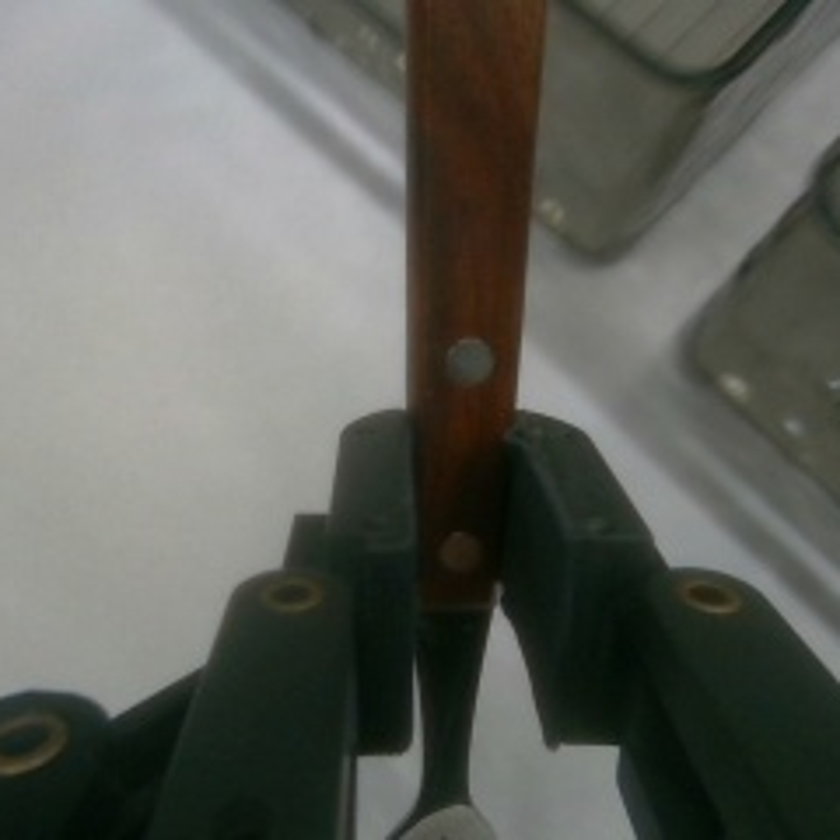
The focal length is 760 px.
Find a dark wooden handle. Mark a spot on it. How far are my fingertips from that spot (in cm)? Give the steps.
Where the fingertips would meet: at (450, 464), depth ≈ 11.2 cm
Dark wooden handle: at (470, 36), depth ≈ 7.1 cm
Ahead = object depth - fingertip depth = 7.1 - 11.2 = -4.1 cm
Right of the fingertips ≈ -0.1 cm
Down from the fingertips ≈ -4.2 cm
Total distance = sqrt(ahead^2 + right^2 + down^2) = sqrt((-4.1)^2 + (-0.1)^2 + (-4.2)^2) = 5.9 cm
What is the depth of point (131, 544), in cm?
18.8
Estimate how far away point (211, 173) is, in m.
0.208
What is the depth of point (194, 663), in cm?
18.1
